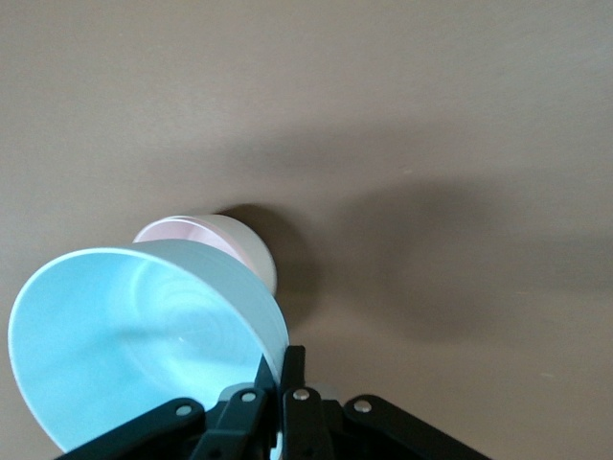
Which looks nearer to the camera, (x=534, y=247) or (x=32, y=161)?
(x=534, y=247)

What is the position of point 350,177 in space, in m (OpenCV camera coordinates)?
(0.030, -0.039, 0.267)

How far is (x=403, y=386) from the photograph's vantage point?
0.30 meters

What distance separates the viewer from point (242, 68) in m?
0.27

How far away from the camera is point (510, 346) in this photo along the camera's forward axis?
0.26m

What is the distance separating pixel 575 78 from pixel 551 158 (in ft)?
0.15

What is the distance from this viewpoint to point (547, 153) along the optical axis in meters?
0.22

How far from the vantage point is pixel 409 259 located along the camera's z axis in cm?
26.9

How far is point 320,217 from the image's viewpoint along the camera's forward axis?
0.932ft

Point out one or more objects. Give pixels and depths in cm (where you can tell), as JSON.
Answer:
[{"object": "pink bowl", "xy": [215, 240]}, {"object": "blue bowl", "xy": [134, 356], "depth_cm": 18.7}]

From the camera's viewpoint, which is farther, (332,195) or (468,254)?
(332,195)

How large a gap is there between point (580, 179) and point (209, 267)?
217 millimetres

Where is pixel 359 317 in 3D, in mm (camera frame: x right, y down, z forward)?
(41, 69, 298)

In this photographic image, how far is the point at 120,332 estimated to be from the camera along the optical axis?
0.601 feet

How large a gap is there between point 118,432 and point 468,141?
231mm

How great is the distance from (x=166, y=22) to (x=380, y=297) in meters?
0.27

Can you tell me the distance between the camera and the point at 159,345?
18.7 cm

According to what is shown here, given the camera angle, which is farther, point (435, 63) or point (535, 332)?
point (535, 332)
